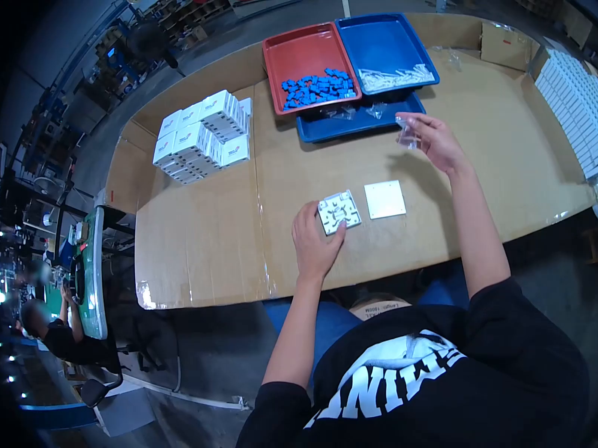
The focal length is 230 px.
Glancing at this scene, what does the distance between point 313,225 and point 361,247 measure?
12.5 centimetres

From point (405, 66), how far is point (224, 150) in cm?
62.0

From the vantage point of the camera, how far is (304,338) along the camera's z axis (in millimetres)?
407

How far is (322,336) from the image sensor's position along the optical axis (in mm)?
503

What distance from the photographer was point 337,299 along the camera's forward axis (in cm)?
105.7

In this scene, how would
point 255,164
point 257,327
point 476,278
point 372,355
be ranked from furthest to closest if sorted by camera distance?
point 257,327 > point 255,164 > point 372,355 > point 476,278

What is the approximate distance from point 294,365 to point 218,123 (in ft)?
2.117

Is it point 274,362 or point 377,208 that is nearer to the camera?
point 274,362

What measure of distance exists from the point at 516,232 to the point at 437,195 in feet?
0.827

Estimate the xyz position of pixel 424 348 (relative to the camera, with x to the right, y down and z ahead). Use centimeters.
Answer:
(22.5, 23.2, 33.4)

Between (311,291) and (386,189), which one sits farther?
(386,189)

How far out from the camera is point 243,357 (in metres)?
1.221

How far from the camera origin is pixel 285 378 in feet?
1.170

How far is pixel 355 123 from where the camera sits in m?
0.585

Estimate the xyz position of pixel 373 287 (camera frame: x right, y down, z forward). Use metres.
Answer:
(0.384, 0.333, 1.124)

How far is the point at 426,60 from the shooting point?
48.2 cm

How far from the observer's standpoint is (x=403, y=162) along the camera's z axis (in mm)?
528

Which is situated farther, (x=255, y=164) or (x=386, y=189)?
(x=255, y=164)

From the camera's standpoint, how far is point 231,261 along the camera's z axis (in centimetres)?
60.2

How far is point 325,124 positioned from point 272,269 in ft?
1.381

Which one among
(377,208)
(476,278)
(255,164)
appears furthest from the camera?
(255,164)

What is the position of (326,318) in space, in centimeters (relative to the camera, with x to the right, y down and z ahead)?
(6.6, 24.7, 56.1)

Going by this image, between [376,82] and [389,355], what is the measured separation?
2.228 feet
